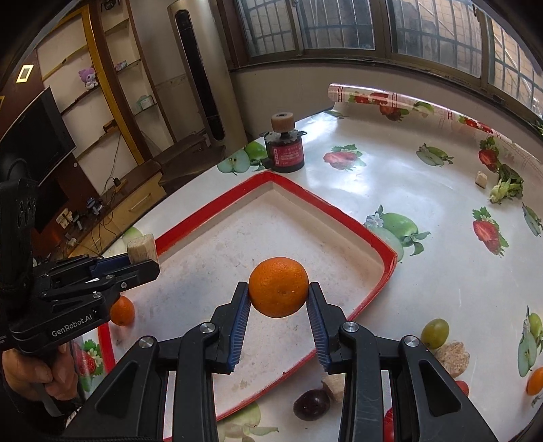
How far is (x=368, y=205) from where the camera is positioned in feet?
0.811

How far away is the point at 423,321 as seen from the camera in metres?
0.145

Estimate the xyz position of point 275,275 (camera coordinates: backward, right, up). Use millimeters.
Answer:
(-111, -1, -22)

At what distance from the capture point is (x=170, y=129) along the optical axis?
5.069 feet

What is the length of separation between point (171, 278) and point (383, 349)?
23.0cm

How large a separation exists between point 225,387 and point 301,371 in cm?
6.7

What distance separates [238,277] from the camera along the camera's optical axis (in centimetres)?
21.1

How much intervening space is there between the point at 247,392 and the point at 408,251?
0.210 m

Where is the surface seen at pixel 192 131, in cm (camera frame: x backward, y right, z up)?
(-182.3, -85.7, 104.2)

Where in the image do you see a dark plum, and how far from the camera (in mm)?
(310, 404), 108 mm

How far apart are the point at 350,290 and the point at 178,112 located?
84.86 inches

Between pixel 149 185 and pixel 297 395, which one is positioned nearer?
pixel 297 395

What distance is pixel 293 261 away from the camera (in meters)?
0.118

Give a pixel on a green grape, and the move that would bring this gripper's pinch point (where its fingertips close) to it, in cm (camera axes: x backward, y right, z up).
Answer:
[434, 333], offset (0.9, 12.7, -4.4)

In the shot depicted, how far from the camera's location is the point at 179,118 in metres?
1.657

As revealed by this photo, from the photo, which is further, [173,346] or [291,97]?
[291,97]

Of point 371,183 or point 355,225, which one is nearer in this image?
point 355,225

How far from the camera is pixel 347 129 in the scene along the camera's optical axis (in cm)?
39.9

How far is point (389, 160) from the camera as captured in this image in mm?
304
